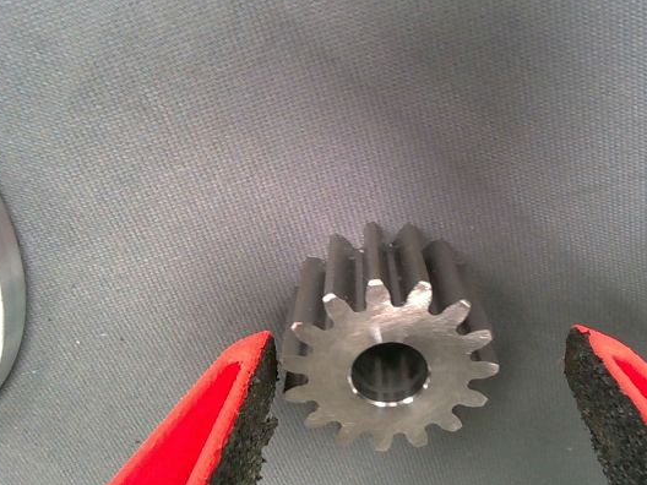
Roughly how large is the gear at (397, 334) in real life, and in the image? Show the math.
True size ≈ 3.8 cm
Edges: (283, 344), (489, 327)
Apparent size = sqrt((489 - 283)^2 + (344 - 327)^2) = 207 px
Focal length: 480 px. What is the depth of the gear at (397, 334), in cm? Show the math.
Depth = focal length * true size / apparent size = 480 * 3.8 / 207 = 8.8 cm
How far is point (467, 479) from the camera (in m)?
0.141
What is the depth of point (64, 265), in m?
0.103
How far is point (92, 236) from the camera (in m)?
0.101
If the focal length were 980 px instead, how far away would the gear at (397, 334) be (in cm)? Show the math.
Depth = focal length * true size / apparent size = 980 * 3.8 / 207 = 18.0 cm
